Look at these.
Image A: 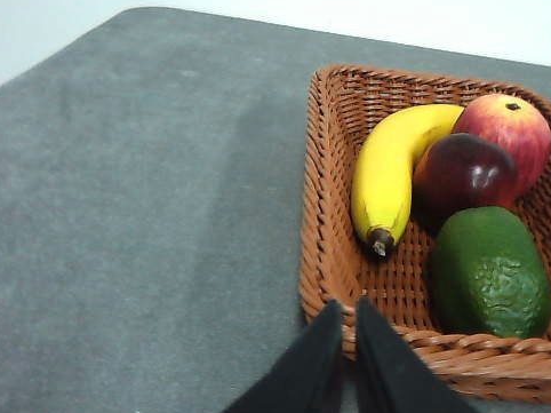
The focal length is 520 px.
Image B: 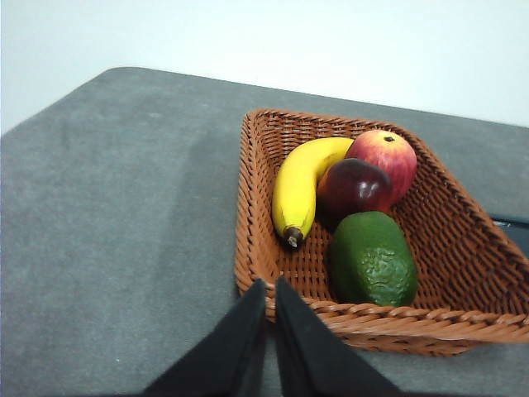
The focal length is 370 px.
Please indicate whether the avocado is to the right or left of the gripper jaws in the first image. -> right
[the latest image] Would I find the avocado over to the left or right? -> right
